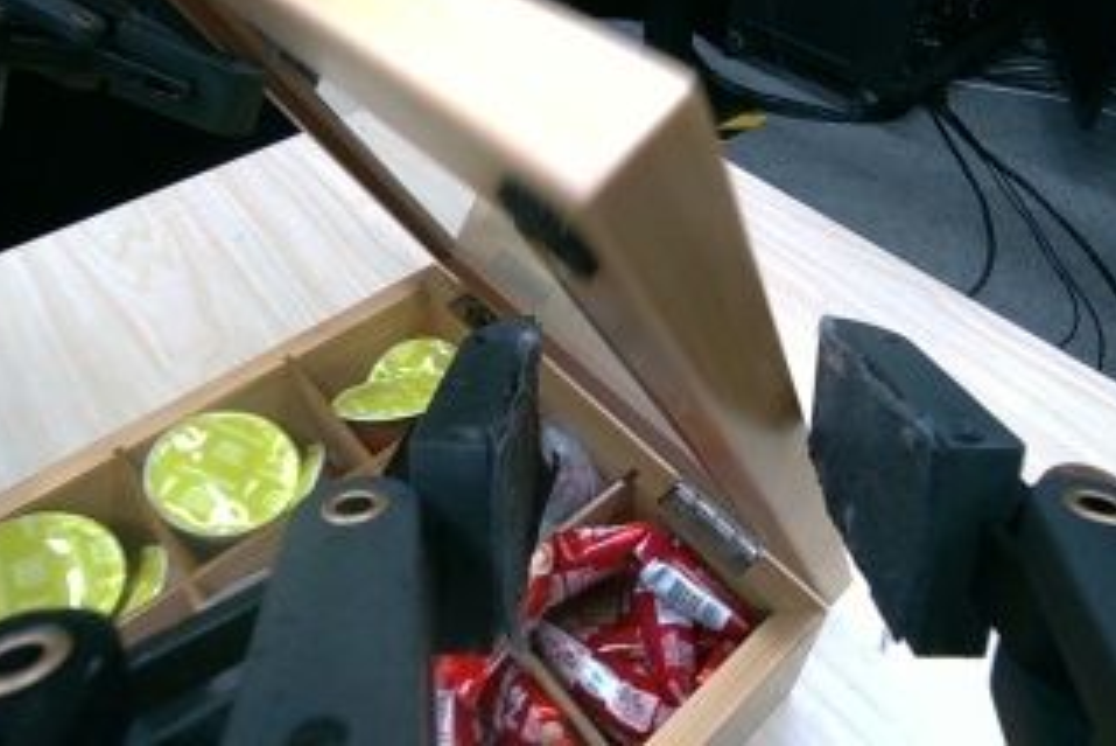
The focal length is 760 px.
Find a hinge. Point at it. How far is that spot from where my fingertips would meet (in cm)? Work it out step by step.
Where the fingertips would meet: at (671, 369), depth: about 11.2 cm
Hinge: at (722, 537), depth: about 26.0 cm
Ahead = object depth - fingertip depth = 26.0 - 11.2 = 14.8 cm
Right of the fingertips: about 2.9 cm
Down from the fingertips: about 6.6 cm
Distance = sqrt(ahead^2 + right^2 + down^2) = sqrt(14.8^2 + 2.9^2 + 6.6^2) = 16.5 cm
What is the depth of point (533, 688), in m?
0.23
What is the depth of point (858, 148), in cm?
166.0
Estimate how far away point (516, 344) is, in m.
0.09
